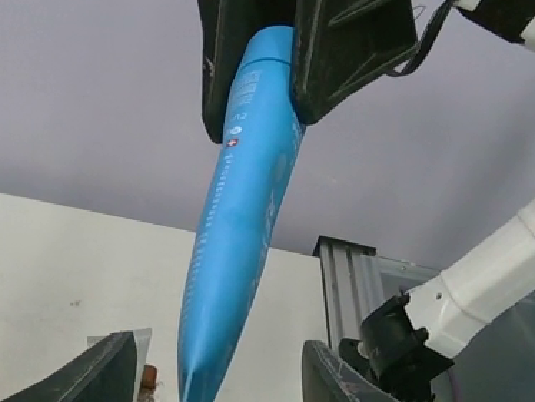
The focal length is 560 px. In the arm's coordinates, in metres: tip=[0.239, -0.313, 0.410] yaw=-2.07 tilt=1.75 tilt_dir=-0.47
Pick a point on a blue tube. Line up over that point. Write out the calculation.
Blue tube: at (261, 139)
Going straight down, the gripper lands at: (215, 350)
Gap right in the picture ≈ 0.004 m
Gap up in the picture ≈ 0.051 m
Picture right, in the arm's axes = (cos(yaw), sin(yaw)) = (cos(-2.07), sin(-2.07)) = (-0.479, -0.878)
Picture up, in the arm's axes = (-sin(yaw), cos(yaw)) = (0.878, -0.479)
Move = gap right × picture right + gap up × picture up = 0.004 × (-0.479, -0.878) + 0.051 × (0.878, -0.479) = (0.043, -0.028) m
Target = tip + move = (0.239, -0.313) + (0.043, -0.028) = (0.282, -0.341) m
Length of the move = √(0.043² + (-0.028)²) = 0.051 m
Lined up already (within 0.02 m)? 0.051 ≥ 0.02, so no
